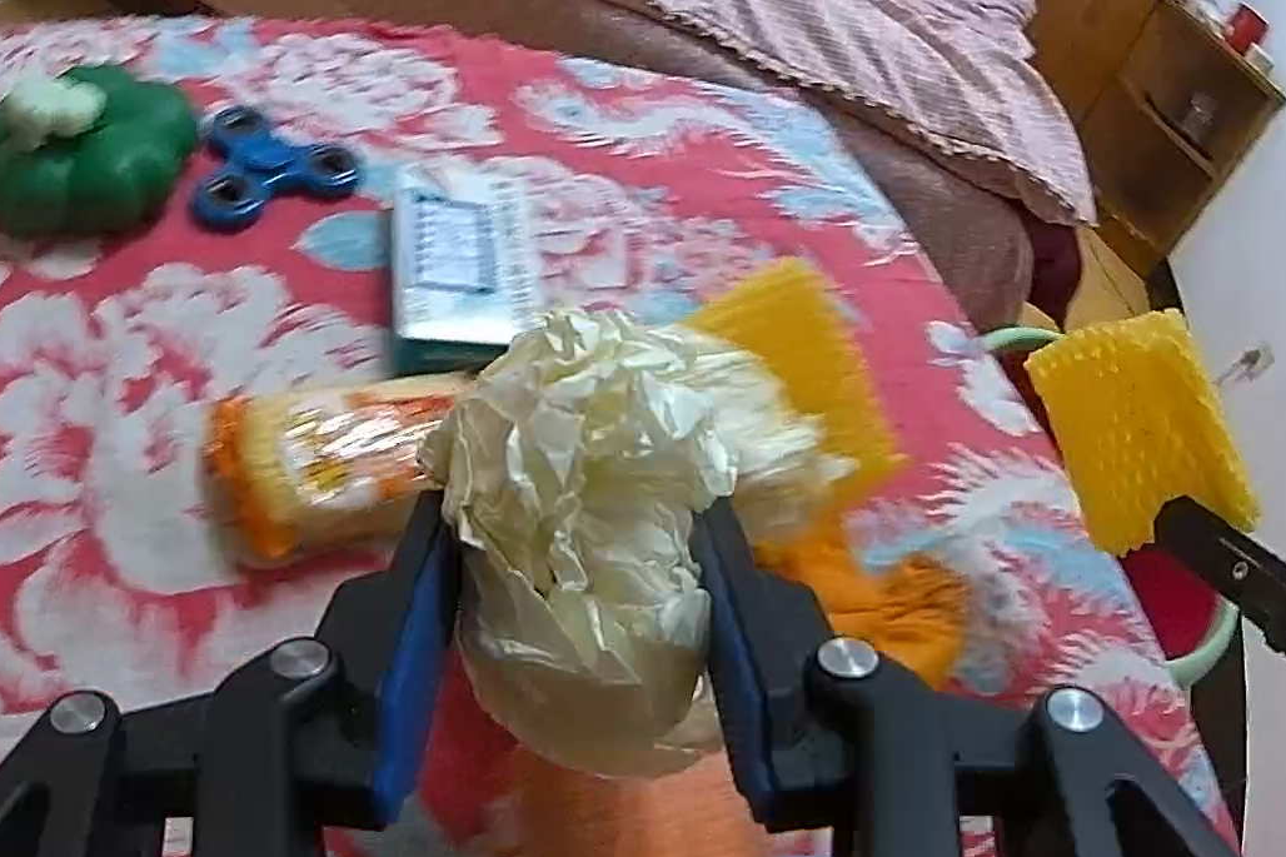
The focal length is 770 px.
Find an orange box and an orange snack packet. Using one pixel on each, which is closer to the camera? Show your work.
Orange box: at (633, 855), depth ≈ 12.3 cm
Orange snack packet: at (308, 467), depth ≈ 18.3 cm
Compare the depths: 12.3 < 18.3
Closer to the camera: orange box
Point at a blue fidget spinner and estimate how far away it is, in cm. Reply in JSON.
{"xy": [270, 179], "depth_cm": 27.7}
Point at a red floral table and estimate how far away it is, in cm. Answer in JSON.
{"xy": [8, 392], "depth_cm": 18.4}
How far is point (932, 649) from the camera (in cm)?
19.5
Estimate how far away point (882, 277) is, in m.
0.374
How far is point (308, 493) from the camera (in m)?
0.179
